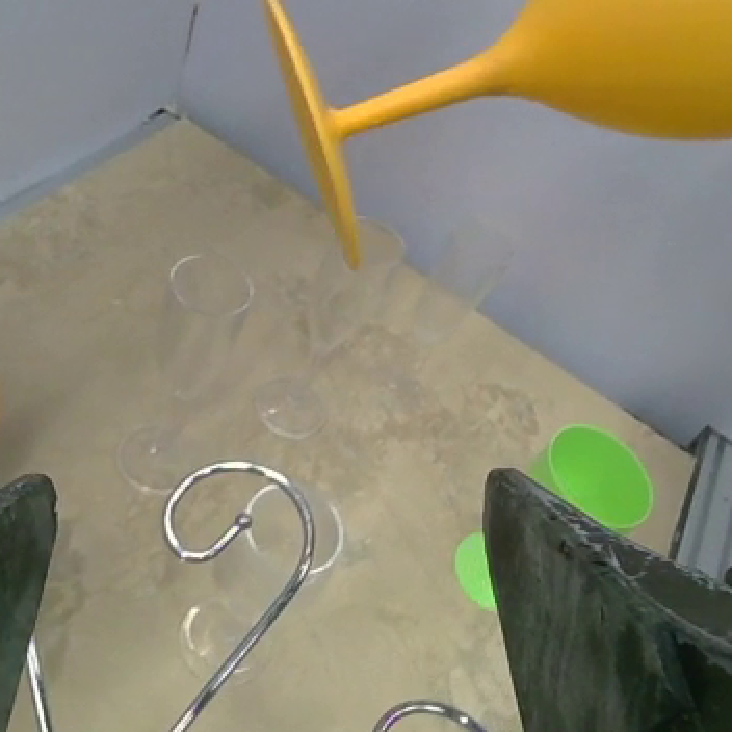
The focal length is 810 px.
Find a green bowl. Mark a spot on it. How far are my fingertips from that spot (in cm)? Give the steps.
Where the fingertips would meet: pixel (267, 488), depth ≈ 14.8 cm
Green bowl: pixel (585, 464), depth ≈ 62.0 cm
Ahead = object depth - fingertip depth = 62.0 - 14.8 = 47.2 cm
Right of the fingertips ≈ 21.8 cm
Down from the fingertips ≈ 6.2 cm
Distance = √(ahead² + right² + down²) = √(47.2² + 21.8² + 6.2²) = 52.4 cm
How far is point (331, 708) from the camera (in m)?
0.583
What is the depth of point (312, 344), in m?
0.806
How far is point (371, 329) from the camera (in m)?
0.844
